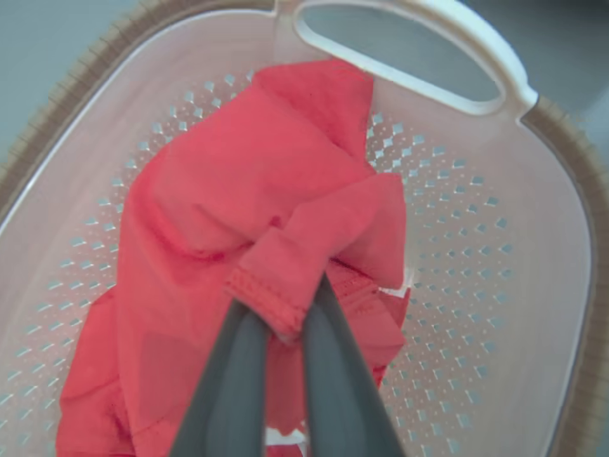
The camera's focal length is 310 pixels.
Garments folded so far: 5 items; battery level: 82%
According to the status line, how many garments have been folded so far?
5 items

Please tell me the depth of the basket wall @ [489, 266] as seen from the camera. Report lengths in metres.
Seen from the camera, the basket wall @ [489, 266] lies at a depth of 0.158 m.

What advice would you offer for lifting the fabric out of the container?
Grip a raised fold firmly and lift it slowly so that the fabric does not snag on the container.

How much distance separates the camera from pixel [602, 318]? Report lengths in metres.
The distance from the camera to pixel [602, 318] is 0.106 m.

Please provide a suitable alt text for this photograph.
A gripper reaches into a white perforated plastic basket containing crumpled red fabric.

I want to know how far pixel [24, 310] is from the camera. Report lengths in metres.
The camera is separated from pixel [24, 310] by 0.156 m.

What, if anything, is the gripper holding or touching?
The gripper is pinching a hemmed part of the red fabric.

